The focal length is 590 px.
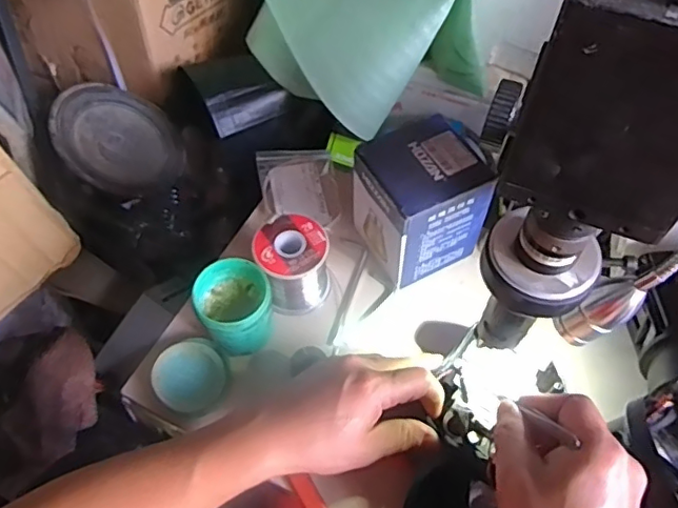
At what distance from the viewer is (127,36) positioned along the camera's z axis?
3.045 feet

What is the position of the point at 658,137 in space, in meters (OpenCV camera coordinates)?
(0.102, -0.037, 0.192)

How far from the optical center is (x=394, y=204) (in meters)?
0.456

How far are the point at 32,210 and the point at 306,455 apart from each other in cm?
50.3

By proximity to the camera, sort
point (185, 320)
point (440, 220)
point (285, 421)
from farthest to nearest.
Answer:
point (185, 320)
point (440, 220)
point (285, 421)

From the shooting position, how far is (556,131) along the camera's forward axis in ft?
0.680

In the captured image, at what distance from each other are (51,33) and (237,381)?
0.805 metres

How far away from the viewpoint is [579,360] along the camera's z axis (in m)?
0.511

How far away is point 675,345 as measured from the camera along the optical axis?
16.47 inches

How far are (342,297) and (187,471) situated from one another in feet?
0.692

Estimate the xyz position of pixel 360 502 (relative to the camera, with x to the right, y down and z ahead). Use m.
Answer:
(0.016, 0.189, 0.448)

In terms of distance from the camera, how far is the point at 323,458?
0.400 metres

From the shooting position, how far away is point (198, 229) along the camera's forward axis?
0.931 metres

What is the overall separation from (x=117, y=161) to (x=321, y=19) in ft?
1.283

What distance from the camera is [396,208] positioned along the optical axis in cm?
45.4

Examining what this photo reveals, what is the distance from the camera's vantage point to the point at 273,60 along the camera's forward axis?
0.899 m

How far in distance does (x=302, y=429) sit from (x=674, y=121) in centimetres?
29.3

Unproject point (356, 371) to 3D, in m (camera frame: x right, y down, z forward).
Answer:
(0.012, 0.082, 0.410)

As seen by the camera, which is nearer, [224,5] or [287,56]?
[287,56]

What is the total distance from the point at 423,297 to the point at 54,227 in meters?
0.460

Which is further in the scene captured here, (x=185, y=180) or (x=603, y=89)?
(x=185, y=180)

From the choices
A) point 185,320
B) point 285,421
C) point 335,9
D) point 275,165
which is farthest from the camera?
point 335,9

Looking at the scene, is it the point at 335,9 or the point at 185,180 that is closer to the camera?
the point at 335,9
